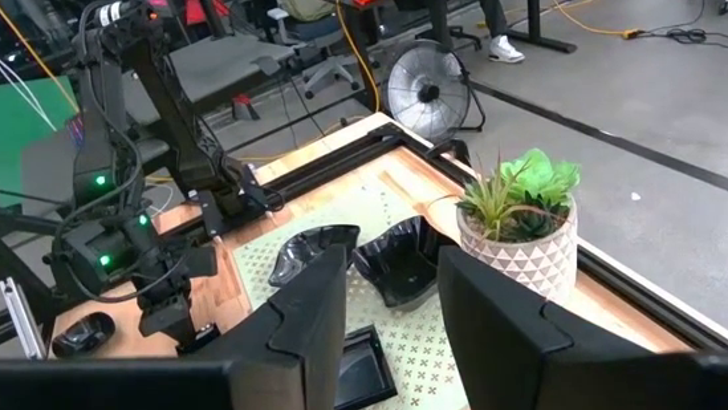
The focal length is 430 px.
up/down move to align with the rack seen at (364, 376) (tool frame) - down 20 centimeters
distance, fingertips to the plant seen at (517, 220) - 38 centimeters
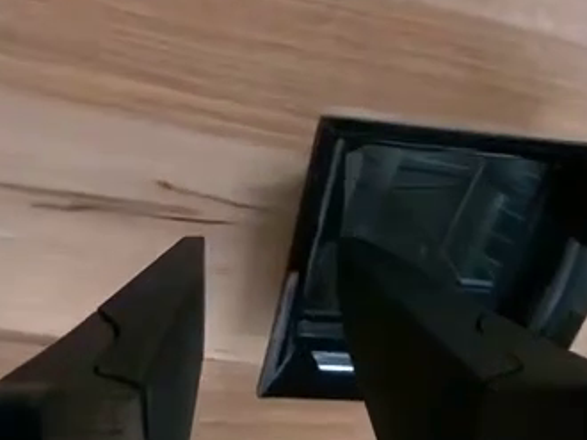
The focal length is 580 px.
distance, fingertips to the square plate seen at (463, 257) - 4 centimeters
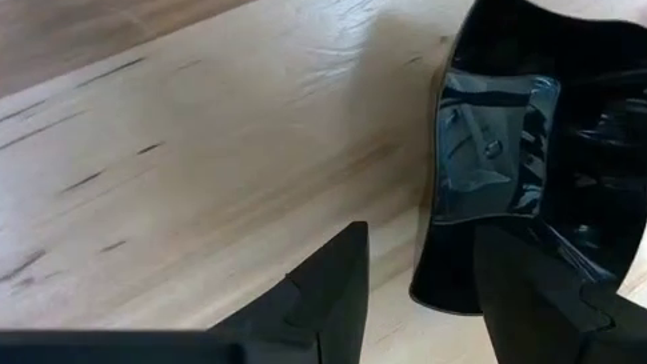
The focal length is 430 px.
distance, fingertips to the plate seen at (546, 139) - 7 centimeters
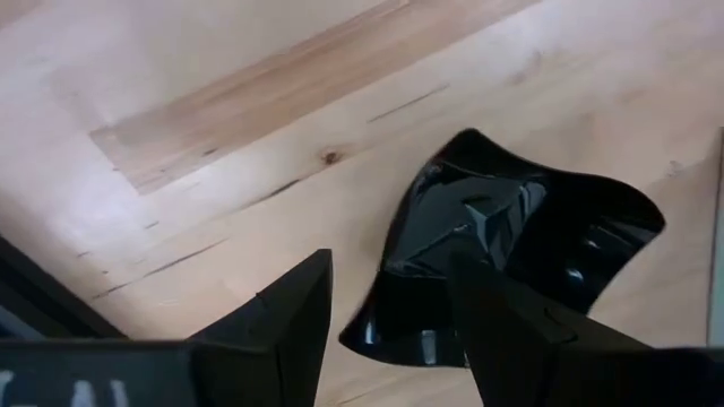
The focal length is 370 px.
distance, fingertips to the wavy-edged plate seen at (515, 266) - 4 centimeters
